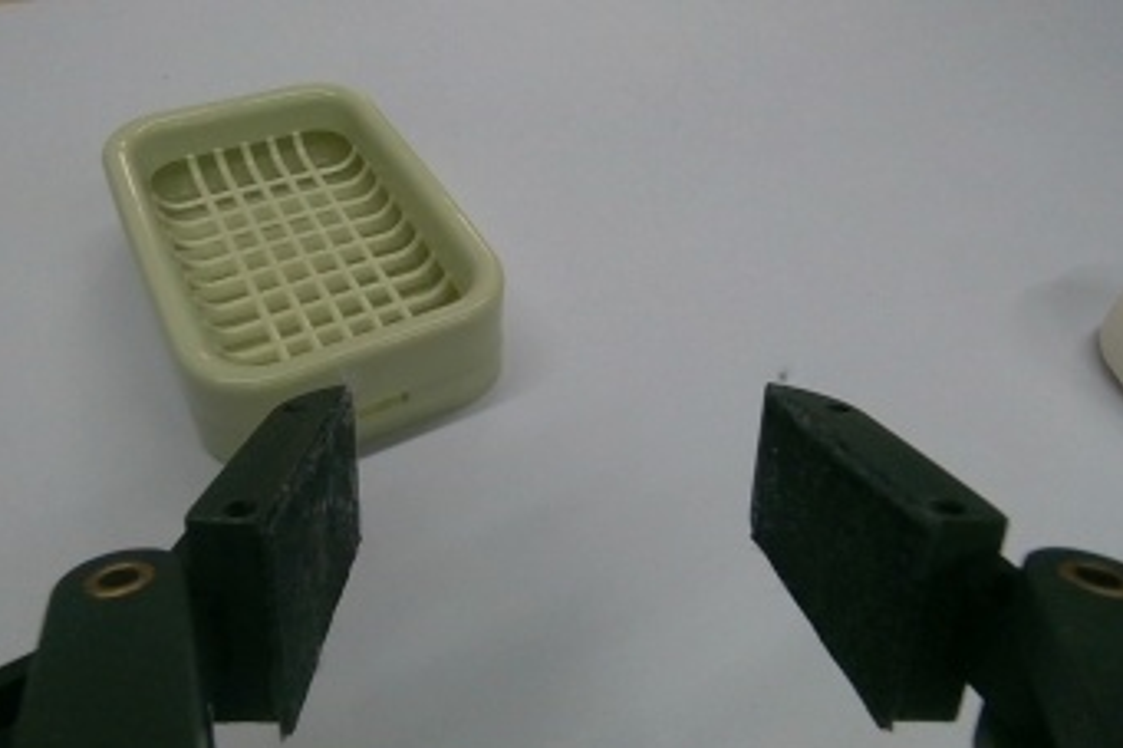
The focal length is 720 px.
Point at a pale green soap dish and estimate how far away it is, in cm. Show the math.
Pixel: (311, 268)
Endpoints: (164, 318), (458, 211)
Apparent size = sqrt((458 - 164)**2 + (318 - 211)**2) = 313 px
Physical size ~ 8.2 cm
Distance = focal length * physical size / apparent size = 720 * 8.2 / 313 = 18.9 cm
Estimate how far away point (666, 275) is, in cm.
23.7
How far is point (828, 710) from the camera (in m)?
0.152
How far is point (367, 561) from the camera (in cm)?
16.7
